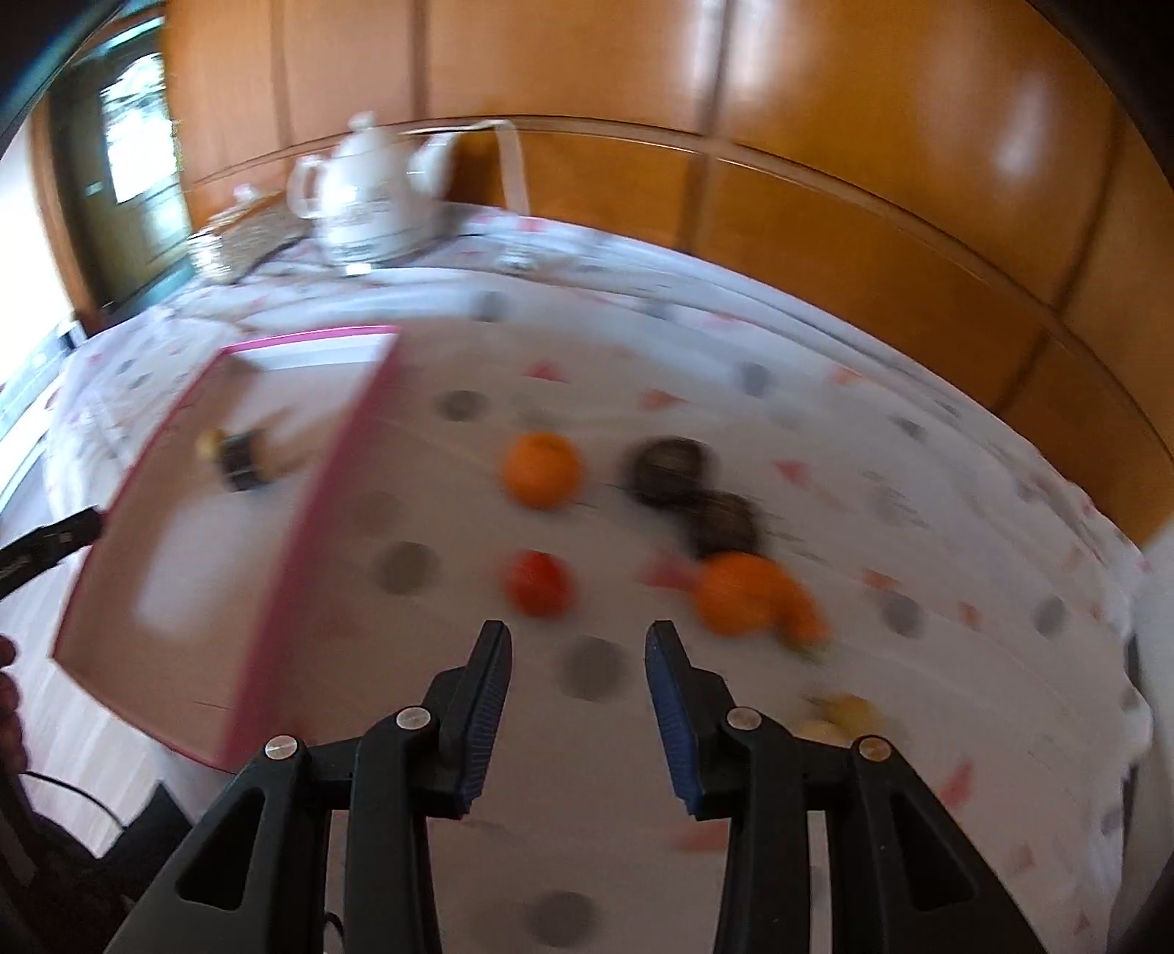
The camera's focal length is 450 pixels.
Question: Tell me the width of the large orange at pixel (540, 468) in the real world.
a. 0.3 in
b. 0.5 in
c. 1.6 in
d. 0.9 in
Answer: c

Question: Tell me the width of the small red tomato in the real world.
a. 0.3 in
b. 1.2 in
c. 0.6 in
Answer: b

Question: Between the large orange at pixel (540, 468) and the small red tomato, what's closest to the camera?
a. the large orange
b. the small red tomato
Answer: b

